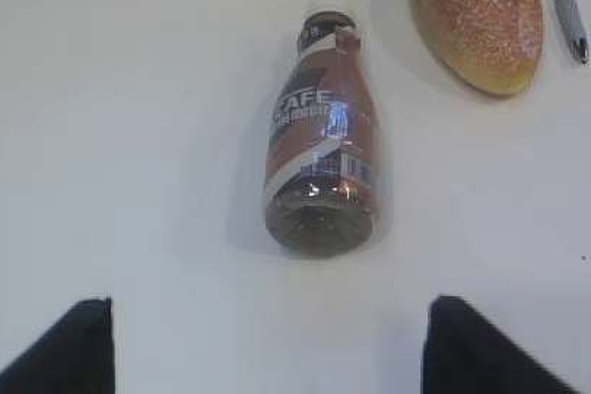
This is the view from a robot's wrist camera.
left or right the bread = right
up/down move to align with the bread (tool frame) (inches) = up: 0.5
